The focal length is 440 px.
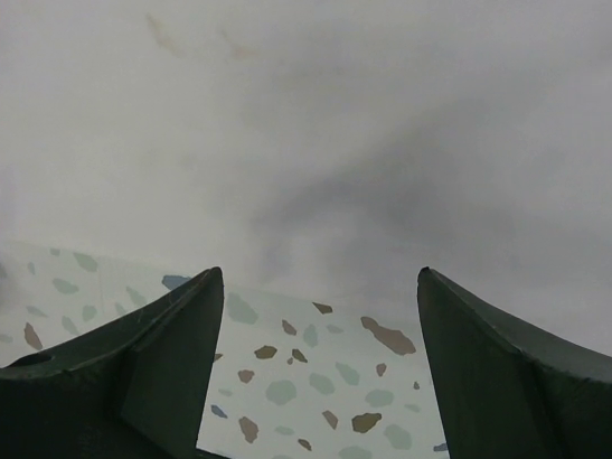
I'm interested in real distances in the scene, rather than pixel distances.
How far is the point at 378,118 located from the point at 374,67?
0.020 m

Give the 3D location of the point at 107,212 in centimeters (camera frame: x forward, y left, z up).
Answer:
(23.4, 10.4, 0.9)

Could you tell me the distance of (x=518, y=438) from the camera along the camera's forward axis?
0.073m

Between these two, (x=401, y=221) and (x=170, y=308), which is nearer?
(x=170, y=308)

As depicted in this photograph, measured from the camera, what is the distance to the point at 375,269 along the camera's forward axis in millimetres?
206

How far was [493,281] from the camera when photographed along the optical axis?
0.193m

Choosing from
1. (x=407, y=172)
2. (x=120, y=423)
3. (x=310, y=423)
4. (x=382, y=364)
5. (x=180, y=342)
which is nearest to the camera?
(x=120, y=423)

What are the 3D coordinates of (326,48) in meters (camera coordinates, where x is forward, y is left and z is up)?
(0.174, -0.008, 0.072)

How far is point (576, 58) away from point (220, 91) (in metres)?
0.140

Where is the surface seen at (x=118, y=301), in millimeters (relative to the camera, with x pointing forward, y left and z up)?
(257, 108, -42)

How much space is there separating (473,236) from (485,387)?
0.362ft

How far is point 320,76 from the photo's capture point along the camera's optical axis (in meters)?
0.179

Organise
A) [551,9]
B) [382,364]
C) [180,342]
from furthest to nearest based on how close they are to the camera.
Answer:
[382,364], [551,9], [180,342]

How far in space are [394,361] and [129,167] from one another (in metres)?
0.165

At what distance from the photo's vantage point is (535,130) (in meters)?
0.166

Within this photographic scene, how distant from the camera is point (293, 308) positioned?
0.744 feet

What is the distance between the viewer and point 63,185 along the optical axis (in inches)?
9.23

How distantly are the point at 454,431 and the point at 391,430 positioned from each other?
0.480 feet

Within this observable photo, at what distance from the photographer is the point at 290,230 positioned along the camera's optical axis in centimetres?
21.0

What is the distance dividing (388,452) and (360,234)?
0.135 m

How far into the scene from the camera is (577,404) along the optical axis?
0.055m

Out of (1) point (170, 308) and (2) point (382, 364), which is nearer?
(1) point (170, 308)
